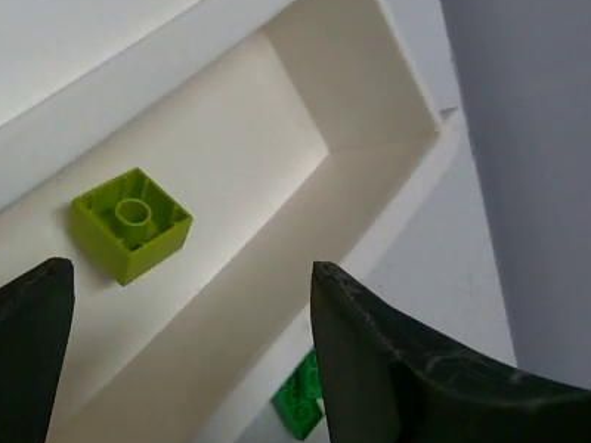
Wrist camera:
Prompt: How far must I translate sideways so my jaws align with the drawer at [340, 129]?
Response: Right 6.9 cm.

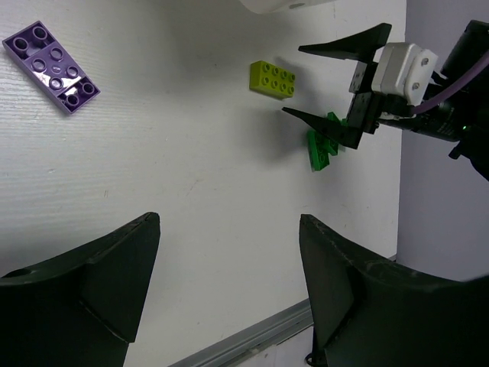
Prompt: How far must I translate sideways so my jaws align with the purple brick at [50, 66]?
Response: Left 14.1 cm.

